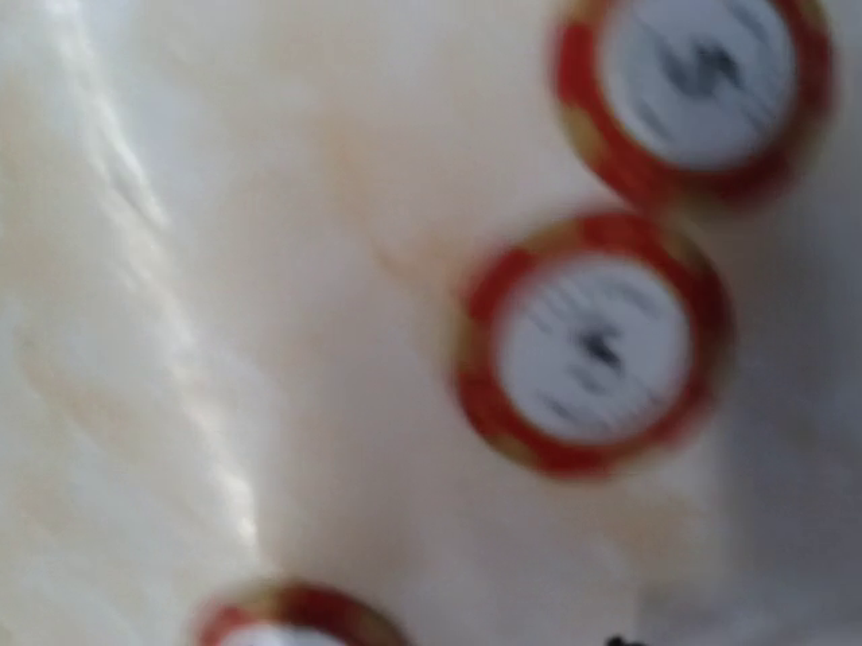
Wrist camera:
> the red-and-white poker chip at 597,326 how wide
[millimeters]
40
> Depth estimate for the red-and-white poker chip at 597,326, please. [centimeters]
9.1
